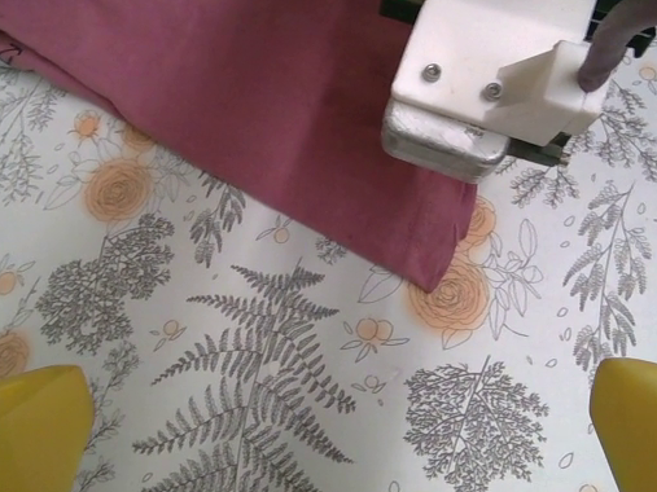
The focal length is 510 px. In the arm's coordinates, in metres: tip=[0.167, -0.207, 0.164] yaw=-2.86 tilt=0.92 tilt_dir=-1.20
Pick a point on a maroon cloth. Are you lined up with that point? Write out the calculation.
Maroon cloth: at (210, 33)
Where the gripper would land if lowered straight down: (378, 424)
Error right in the image ≈ -0.096 m
Error up in the image ≈ 0.234 m
Image right, in the arm's axes = (cos(yaw), sin(yaw)) = (cos(-2.86), sin(-2.86)) = (-0.961, -0.278)
Image up, in the arm's axes = (-sin(yaw), cos(yaw)) = (0.278, -0.961)
Move = error right × image right + error up × image up = -0.096 × (-0.961, -0.278) + 0.234 × (0.278, -0.961) = (0.157, -0.198) m
New position = tip + move = (0.167, -0.207) + (0.157, -0.198) = (0.324, -0.405) m
Length of the move = √(0.157² + (-0.198)²) = 0.253 m
Lined up (within 0.02 m)? 0.253 ≥ 0.02, so no
